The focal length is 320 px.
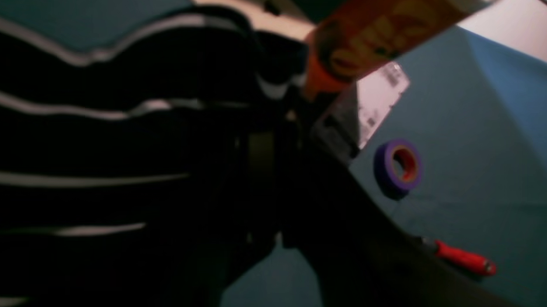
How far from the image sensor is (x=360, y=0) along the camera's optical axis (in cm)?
21.1

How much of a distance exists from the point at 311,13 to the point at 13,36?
240 mm

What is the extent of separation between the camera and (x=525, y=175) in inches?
18.39

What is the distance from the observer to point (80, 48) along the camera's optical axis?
7.92 inches

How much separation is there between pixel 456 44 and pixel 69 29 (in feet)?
1.52

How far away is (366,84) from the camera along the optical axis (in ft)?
0.99

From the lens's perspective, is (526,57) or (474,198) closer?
(474,198)

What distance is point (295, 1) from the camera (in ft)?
1.00

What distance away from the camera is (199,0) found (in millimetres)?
254

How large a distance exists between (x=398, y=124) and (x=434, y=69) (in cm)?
12.0

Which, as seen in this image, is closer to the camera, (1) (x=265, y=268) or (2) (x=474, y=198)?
(1) (x=265, y=268)

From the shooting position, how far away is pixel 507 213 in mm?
415

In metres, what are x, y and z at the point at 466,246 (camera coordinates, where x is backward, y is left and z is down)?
(-0.354, -0.213, 0.103)

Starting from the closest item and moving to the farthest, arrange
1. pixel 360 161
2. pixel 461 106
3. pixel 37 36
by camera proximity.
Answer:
pixel 37 36, pixel 360 161, pixel 461 106

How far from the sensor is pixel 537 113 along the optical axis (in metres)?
0.54

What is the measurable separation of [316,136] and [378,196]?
89mm

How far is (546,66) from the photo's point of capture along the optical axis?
62.1 cm

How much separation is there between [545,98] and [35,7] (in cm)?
74.7

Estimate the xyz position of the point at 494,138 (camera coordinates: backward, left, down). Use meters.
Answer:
(-0.443, -0.307, -0.021)

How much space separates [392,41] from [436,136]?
0.673 ft

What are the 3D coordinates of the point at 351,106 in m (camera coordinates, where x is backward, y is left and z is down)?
(-0.288, -0.070, -0.042)

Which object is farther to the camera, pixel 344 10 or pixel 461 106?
pixel 461 106

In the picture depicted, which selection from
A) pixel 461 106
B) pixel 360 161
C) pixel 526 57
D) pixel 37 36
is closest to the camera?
pixel 37 36
